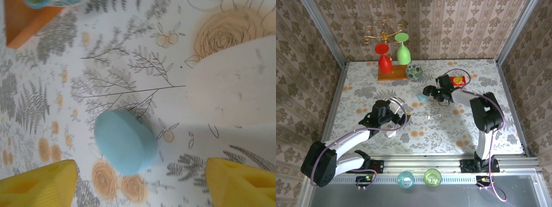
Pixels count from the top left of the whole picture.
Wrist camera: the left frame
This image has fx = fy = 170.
Operator: From the tips of the fingers, how far forward along the approach axis is the case at <125, 141>?
a. 34 mm b. 20 mm
Robot: a
Operator: Which way should I jog the tool to line it up with the case at <125, 141>, left or right?
a. right b. left
Robot: b
